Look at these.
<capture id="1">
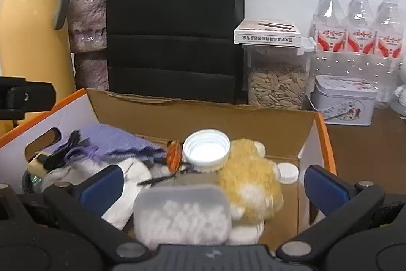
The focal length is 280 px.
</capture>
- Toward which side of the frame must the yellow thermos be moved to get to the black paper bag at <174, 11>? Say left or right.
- right
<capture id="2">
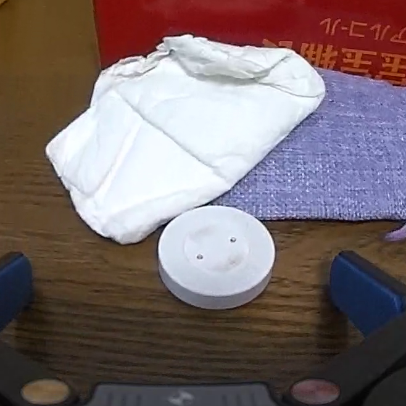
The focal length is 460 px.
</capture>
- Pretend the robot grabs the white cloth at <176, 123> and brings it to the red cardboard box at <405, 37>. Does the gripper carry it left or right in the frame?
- right
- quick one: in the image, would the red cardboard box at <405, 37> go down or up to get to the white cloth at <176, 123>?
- down
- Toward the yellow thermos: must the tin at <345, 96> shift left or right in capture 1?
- left
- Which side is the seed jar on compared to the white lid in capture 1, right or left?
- right
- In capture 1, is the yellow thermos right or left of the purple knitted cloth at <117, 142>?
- left
